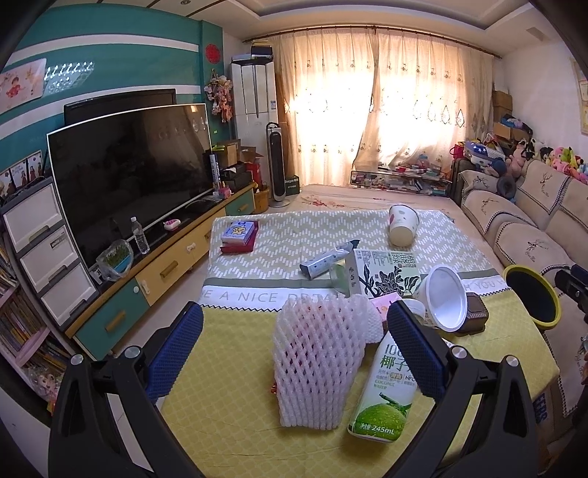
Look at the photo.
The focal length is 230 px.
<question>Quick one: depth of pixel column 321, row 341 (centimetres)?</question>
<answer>Depth: 20 cm.</answer>
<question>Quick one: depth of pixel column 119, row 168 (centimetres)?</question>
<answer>Depth: 108 cm.</answer>
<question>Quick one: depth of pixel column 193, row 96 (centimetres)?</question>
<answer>Depth: 179 cm.</answer>
